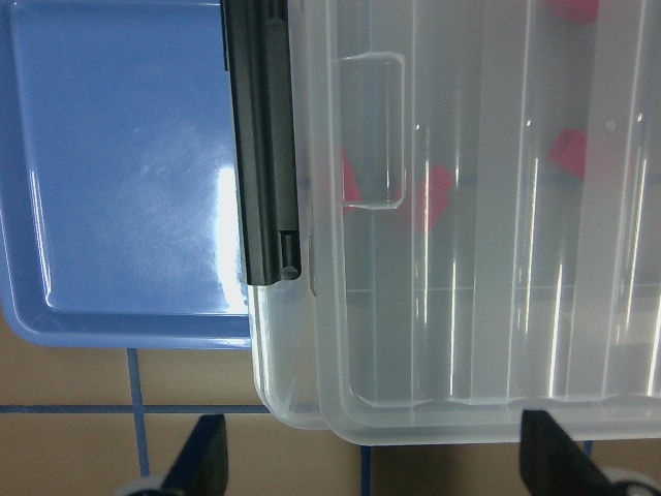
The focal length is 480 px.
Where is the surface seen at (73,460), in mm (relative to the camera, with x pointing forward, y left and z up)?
(519, 282, -229)

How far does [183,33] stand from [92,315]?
11.05 inches

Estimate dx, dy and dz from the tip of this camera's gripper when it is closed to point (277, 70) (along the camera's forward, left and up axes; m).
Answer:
(0.101, 0.043, 0.155)

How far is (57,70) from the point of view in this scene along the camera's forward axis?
0.422 m

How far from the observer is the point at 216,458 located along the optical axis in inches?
5.24

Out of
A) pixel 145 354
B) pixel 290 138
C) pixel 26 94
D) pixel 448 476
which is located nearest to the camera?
pixel 290 138

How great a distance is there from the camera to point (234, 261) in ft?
1.520

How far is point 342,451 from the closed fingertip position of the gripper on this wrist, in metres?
0.388

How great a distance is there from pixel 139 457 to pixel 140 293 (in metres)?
0.188

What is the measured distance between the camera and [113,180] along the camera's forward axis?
0.445m

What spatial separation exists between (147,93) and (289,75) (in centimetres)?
21.9

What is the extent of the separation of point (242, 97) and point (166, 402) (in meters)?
0.364

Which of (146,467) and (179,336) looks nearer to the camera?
(179,336)

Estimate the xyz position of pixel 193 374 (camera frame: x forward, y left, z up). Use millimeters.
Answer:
(493, 144, -128)

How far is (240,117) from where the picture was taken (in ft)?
0.859

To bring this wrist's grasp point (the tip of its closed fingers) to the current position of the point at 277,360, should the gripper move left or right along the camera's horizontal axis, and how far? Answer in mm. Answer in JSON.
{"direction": "left", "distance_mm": 48}

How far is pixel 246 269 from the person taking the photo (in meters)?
0.283

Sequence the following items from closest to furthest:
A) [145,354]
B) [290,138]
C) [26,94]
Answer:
[290,138], [26,94], [145,354]

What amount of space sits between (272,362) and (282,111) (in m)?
0.152

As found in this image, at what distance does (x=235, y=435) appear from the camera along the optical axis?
51.0 cm

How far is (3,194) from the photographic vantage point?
0.425 metres

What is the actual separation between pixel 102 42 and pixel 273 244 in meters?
0.277

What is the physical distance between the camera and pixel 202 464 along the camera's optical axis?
0.395ft

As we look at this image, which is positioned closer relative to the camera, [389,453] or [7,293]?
[7,293]

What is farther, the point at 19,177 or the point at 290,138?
the point at 19,177

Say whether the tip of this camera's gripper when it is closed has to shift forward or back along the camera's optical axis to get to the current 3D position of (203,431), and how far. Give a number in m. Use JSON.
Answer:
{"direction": "back", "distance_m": 0.028}

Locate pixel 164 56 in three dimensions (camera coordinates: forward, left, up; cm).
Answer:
(41.9, 14.7, 17.0)
